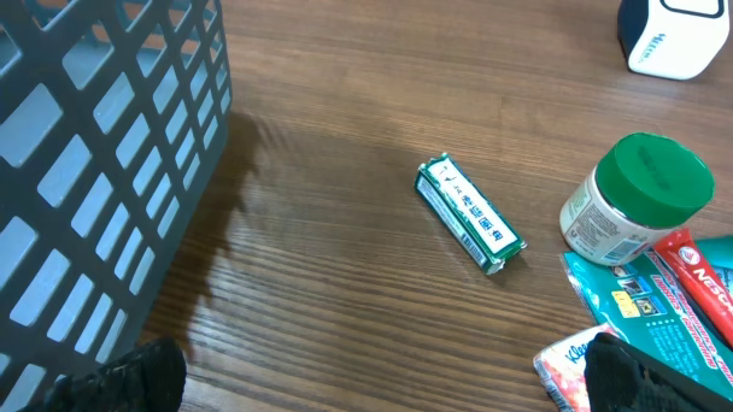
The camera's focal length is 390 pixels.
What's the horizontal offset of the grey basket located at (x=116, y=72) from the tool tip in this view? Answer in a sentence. Laterally, the grey basket located at (x=116, y=72) lies away from the gripper tips by 4.3in left.
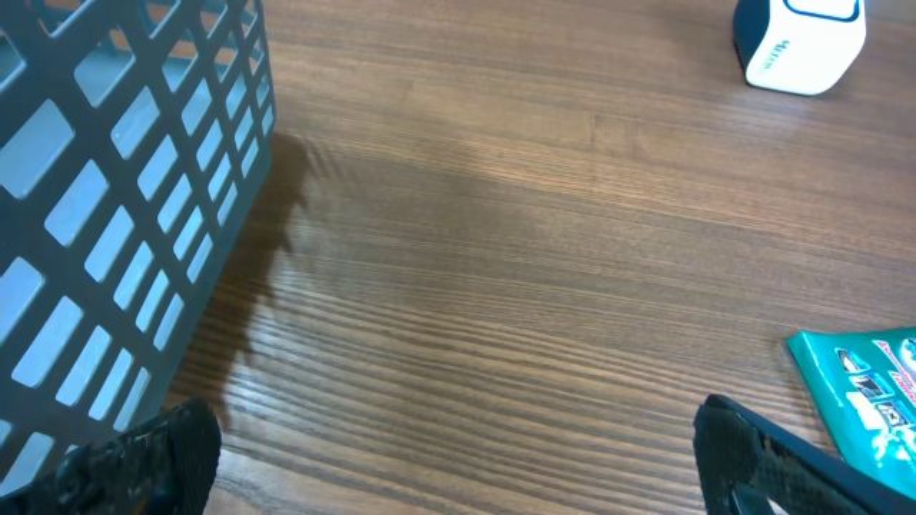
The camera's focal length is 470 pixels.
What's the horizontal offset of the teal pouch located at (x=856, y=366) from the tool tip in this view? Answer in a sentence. Laterally, the teal pouch located at (x=856, y=366) lies away from the gripper tips by 9.5in right.
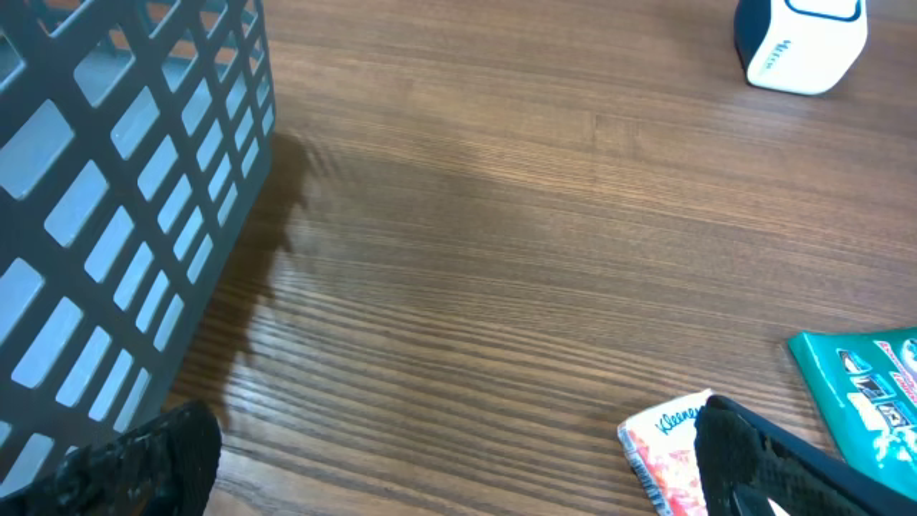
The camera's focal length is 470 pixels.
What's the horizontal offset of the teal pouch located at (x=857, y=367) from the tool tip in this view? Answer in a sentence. Laterally, the teal pouch located at (x=857, y=367) lies away from the gripper tips by 9.5in right.
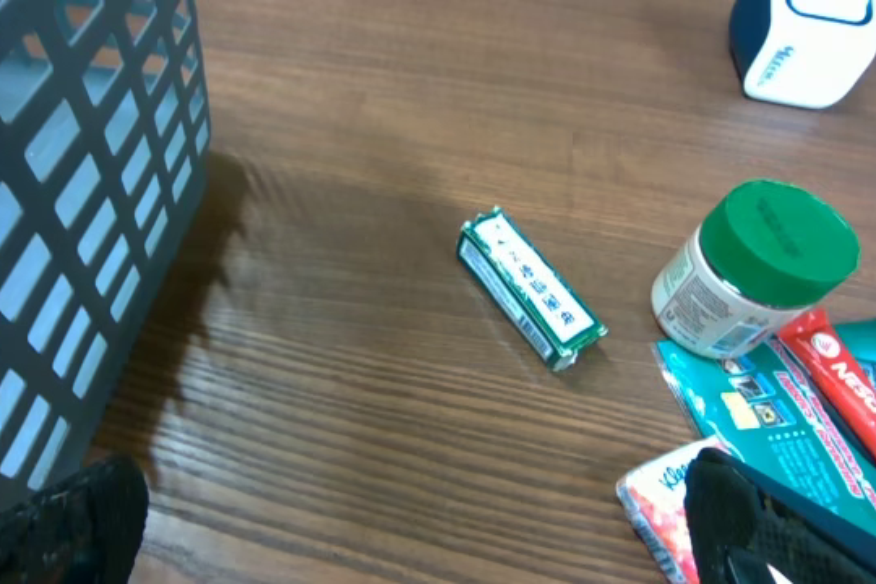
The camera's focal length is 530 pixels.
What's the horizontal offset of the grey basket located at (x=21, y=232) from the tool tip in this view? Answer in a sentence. Laterally, the grey basket located at (x=21, y=232) lies away from the gripper tips by 4.6in left.
